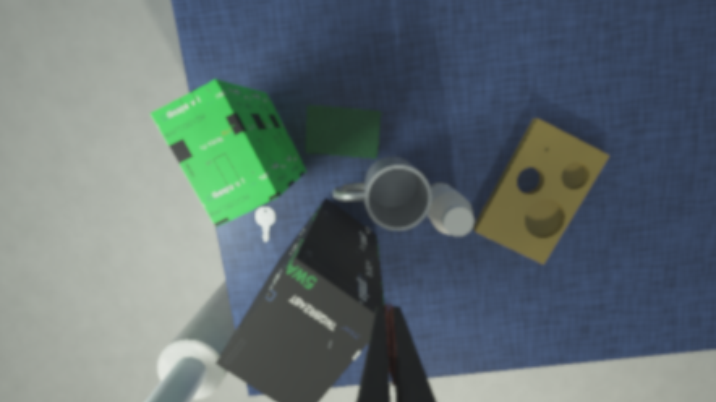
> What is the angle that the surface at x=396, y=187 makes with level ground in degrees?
0°.
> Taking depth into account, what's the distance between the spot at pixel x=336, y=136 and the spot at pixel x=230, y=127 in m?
0.17 metres.
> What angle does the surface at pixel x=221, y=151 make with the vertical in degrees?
90°.
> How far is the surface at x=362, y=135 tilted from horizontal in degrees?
0°.
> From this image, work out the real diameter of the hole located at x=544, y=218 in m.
0.05 metres.
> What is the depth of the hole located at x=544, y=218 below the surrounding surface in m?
0.01 metres.
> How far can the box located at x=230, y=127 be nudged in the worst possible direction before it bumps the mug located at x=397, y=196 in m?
0.04 metres.
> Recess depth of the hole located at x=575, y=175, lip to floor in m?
0.01 metres.
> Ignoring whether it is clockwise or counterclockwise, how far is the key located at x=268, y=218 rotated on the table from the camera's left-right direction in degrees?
73°.
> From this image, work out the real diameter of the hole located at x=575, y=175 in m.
0.03 metres.
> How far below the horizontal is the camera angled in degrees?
79°.
